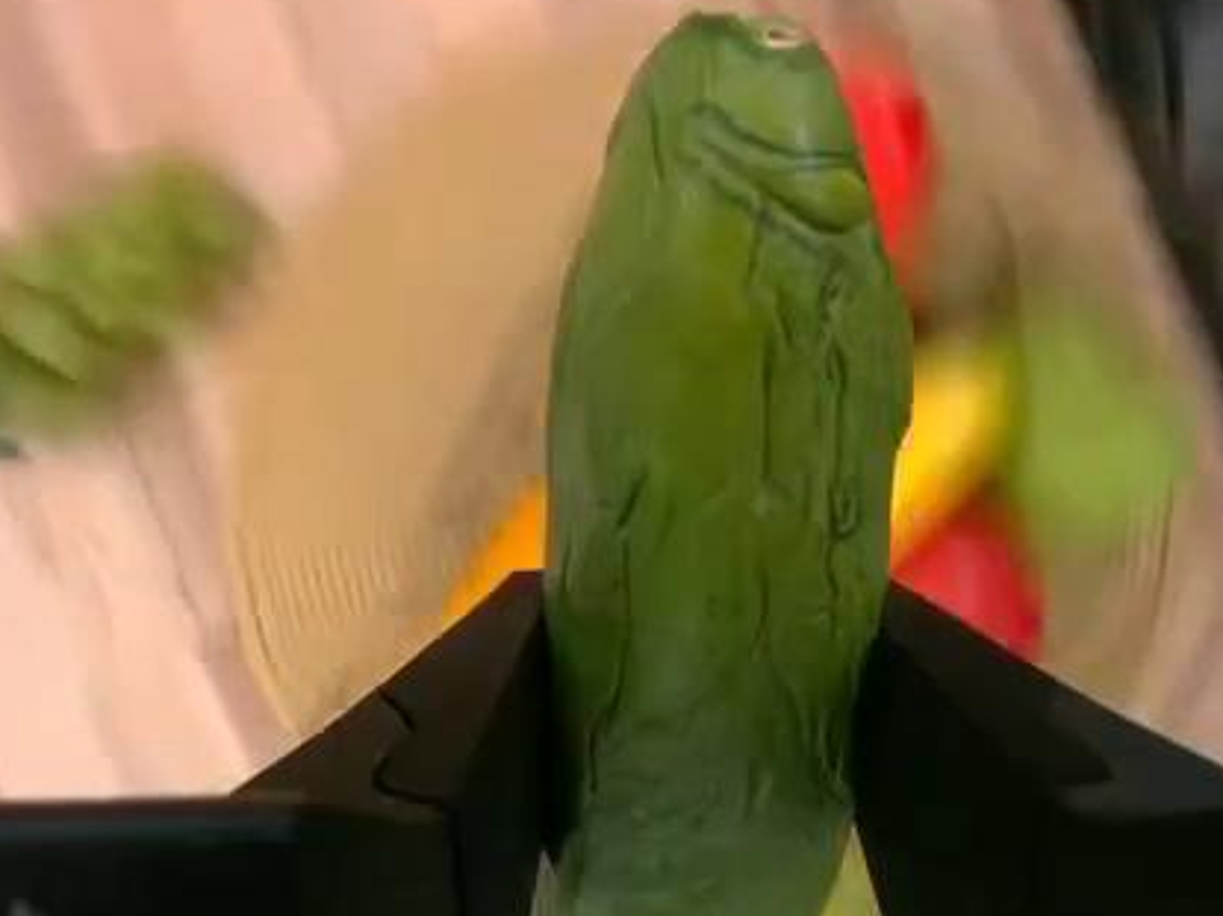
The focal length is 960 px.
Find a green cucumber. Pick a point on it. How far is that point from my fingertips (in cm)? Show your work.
Where the fingertips would meet: at (680, 614), depth ≈ 11.0 cm
Green cucumber: at (717, 469), depth ≈ 7.8 cm
Forward = object depth - fingertip depth = 7.8 - 11.0 = -3.2 cm
Right of the fingertips ≈ 0.0 cm
Down from the fingertips ≈ -1.7 cm
Distance = sqrt(forward^2 + right^2 + down^2) = sqrt((-3.2)^2 + 0.0^2 + (-1.7)^2) = 3.6 cm
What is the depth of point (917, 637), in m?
0.085
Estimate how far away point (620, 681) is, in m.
0.084
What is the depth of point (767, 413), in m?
0.077
